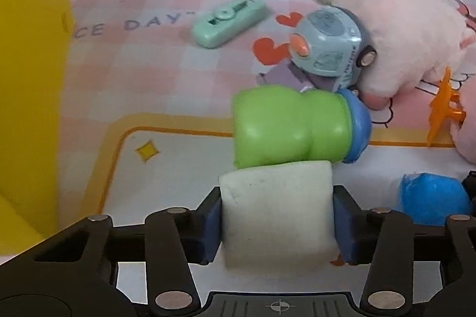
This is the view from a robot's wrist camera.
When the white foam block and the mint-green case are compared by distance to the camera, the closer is the white foam block.
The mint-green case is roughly 2.8 cm across.
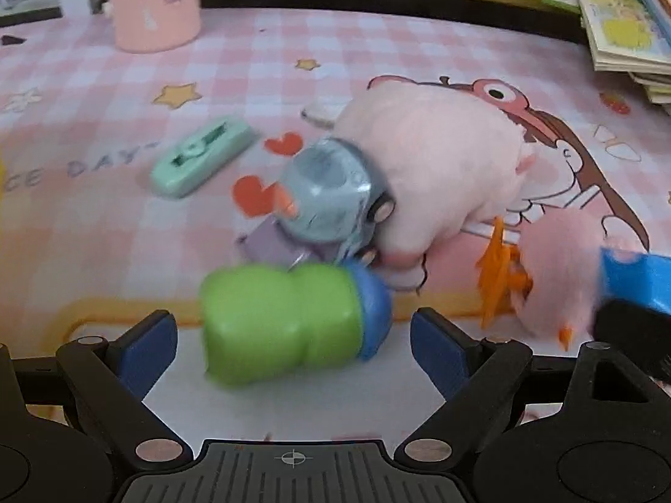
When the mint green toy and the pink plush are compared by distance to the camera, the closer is the pink plush.
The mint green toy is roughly 2.9 cm across.
